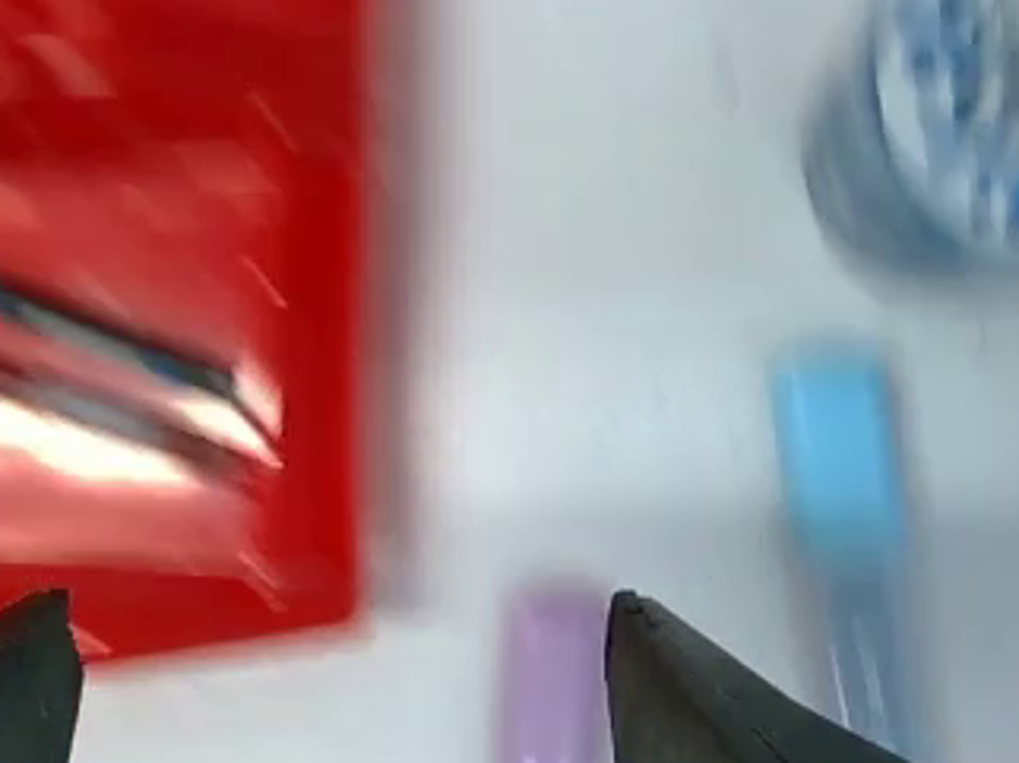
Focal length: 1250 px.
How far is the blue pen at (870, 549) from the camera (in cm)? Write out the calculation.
Physical size ≈ 2.4 cm
Edges: (797, 559), (910, 545)
Size in the image = √((910 - 797)² + (559 - 545)²) = 114 px
Depth = focal length × physical size / size in the image = 1250 × 2.4 / 114 = 26.3 cm
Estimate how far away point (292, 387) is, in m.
0.256
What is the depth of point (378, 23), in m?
0.286
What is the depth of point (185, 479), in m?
0.298
